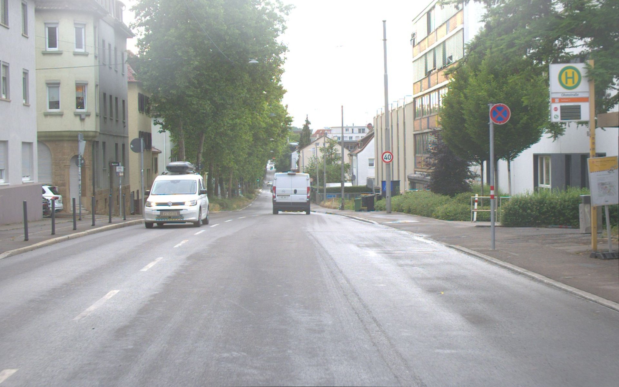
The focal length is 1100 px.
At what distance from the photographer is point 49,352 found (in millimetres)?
9855

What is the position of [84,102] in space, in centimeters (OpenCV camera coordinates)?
(-1199, -463, 5930)

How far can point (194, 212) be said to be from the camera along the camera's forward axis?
117 feet

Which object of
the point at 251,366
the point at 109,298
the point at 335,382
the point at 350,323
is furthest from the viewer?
the point at 109,298

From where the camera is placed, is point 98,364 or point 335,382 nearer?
point 335,382

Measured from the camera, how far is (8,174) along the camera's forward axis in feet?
137

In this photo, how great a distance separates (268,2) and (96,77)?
36.1 feet

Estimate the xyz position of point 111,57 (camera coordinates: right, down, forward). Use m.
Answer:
(-11.62, -7.81, 65.64)

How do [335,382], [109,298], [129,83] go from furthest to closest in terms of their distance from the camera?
[129,83], [109,298], [335,382]

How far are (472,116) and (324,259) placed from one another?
994 inches

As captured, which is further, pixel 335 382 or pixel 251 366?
pixel 251 366

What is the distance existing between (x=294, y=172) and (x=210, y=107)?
614 centimetres

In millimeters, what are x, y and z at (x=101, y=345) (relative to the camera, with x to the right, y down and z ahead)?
(-1906, 1430, 10218)

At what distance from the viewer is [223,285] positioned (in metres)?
15.4

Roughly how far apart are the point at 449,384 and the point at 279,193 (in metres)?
50.2

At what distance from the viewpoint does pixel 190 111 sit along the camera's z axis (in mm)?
60289

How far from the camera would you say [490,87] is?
42841 millimetres

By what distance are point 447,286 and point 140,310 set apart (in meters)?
4.97

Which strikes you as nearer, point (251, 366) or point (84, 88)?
point (251, 366)

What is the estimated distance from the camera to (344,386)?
322 inches

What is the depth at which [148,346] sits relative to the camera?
997 centimetres

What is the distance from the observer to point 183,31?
190ft

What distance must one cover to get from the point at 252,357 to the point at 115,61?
60.1 meters
